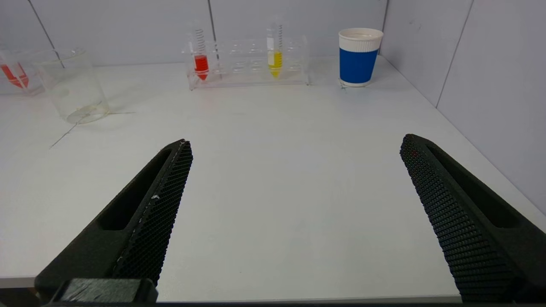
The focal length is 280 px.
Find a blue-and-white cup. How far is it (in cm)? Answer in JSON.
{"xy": [364, 50], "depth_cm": 47.7}
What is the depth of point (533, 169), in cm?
28.3
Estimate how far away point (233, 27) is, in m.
0.65
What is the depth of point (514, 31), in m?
0.30
